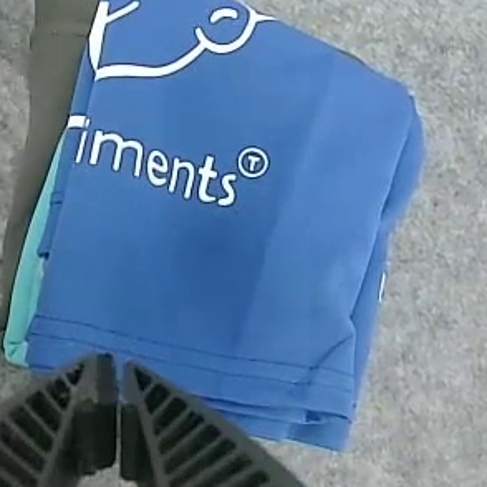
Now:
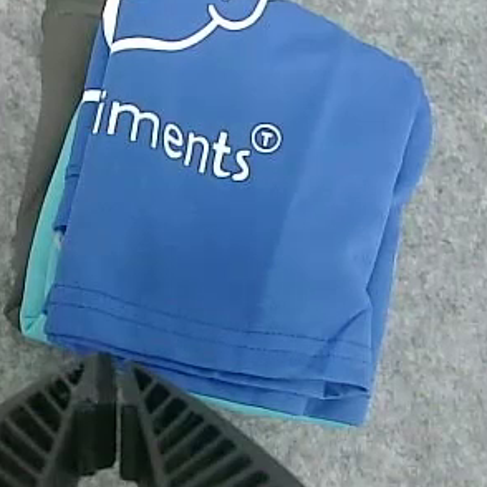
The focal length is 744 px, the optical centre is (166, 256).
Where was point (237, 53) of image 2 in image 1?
[224, 76]
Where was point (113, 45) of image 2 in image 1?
[98, 71]
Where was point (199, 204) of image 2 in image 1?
[182, 231]
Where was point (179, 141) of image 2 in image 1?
[164, 168]
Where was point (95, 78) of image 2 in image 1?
[80, 103]
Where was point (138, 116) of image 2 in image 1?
[121, 145]
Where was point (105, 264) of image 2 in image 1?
[86, 293]
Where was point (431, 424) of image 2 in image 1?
[419, 441]
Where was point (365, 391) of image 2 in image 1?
[345, 418]
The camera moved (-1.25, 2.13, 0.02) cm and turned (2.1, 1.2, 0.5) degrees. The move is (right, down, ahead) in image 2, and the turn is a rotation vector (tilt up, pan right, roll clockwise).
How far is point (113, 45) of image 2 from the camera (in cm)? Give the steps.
In image 1: (98, 71)
Lens distortion: small
Without the rotation = (98, 71) rotated by (-2.1, -1.2, -0.5) degrees = (81, 100)
Shift in y = 100 - 45 = 55 px
Pixels from centre = 100 - 256 = -156 px
Depth = (focal length × move down - pixels from centre × move ahead) / shift = (744 × 2.13 - (-156) × 0.02) / 55 = (1584.72 - (-3.12)) / 55 = 1587.84 / 55 = 28.9 cm
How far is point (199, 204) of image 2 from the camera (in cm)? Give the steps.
In image 1: (182, 231)
Lens distortion: small
Without the rotation = (182, 231) rotated by (-2.1, -1.2, -0.5) degrees = (166, 258)
Shift in y = 258 - 204 = 54 px
Pixels from centre = 258 - 256 = 2 px
Depth = (focal length × move down - pixels from centre × move ahead) / shift = (744 × 2.13 - 2 × 0.02) / 54 = (1584.72 - 0.04) / 54 = 1584.68 / 54 = 29.3 cm
